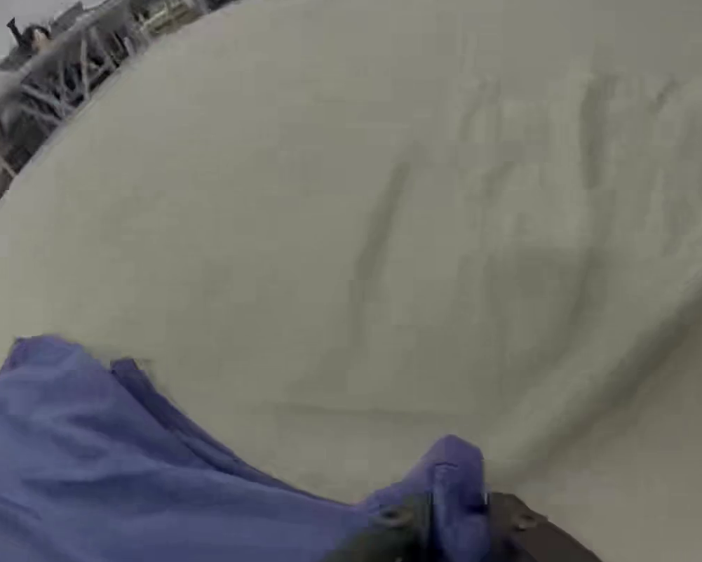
**What is the distance between the camera and pixel (351, 62), in millimetres? No need to be exact.**
382 mm

**Estimate how far from the lens pixel (679, 163) is. (Unit: millimetres) No need to be exact.**
169 mm

**For pixel (518, 157) and pixel (108, 273), which is farther from the camera?**
Pixel (108, 273)

